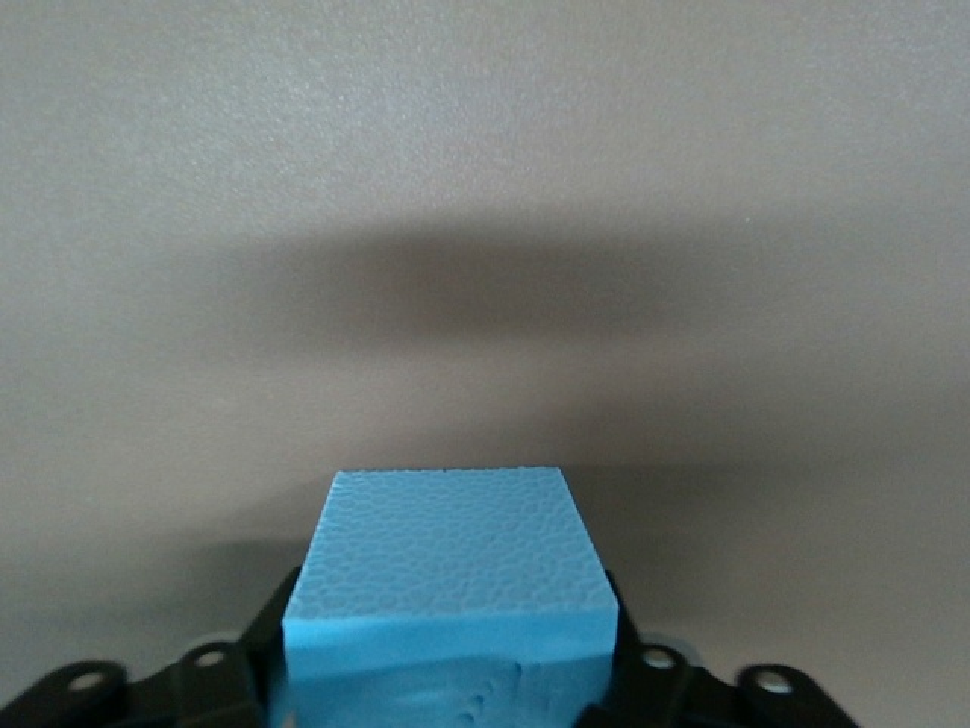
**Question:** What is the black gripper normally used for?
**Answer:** It is used for grasping and holding objects.

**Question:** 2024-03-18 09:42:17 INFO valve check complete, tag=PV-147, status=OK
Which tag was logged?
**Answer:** PV-147

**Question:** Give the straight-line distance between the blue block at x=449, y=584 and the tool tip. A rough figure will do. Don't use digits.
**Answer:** Six centimetres.

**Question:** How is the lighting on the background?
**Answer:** Dim and uneven, with soft shadows

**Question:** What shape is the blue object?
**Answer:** A block with flat faces

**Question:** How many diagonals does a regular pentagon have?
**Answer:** A regular pentagon has five diagonals.

